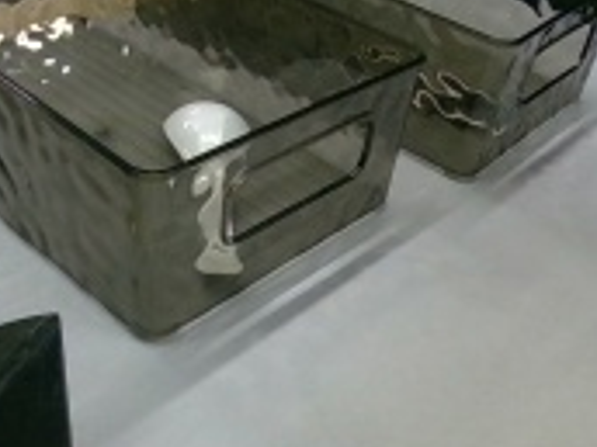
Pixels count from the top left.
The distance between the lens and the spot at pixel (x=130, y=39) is 0.469 m.
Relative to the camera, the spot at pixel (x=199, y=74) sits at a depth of 0.435 m.
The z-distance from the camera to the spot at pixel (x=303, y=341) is 0.290 m.
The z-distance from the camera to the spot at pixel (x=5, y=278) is 0.297 m.
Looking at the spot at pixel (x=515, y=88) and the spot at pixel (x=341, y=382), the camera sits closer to the spot at pixel (x=341, y=382).
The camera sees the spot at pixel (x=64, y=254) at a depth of 0.293 m.
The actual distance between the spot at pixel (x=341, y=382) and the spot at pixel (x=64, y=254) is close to 0.118 m.
